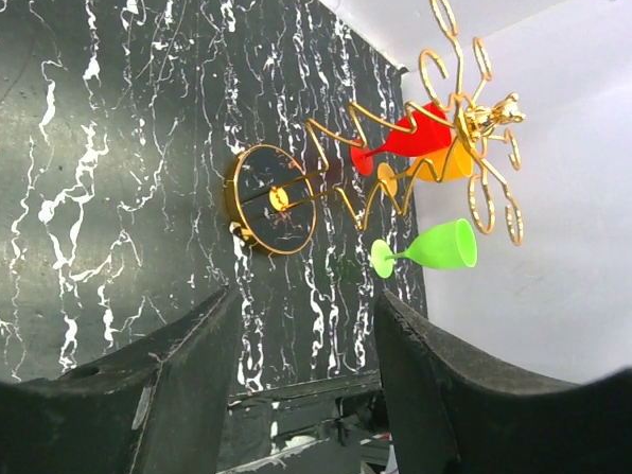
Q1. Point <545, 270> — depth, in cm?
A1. around 79.6 centimeters

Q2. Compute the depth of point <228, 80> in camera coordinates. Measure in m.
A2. around 0.576 meters

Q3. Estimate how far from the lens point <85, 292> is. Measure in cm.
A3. around 37.6 centimeters

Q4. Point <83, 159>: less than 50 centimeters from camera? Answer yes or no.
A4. yes

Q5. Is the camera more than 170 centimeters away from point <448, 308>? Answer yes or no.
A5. no

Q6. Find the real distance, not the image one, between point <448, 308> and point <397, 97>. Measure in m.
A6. around 0.510 meters

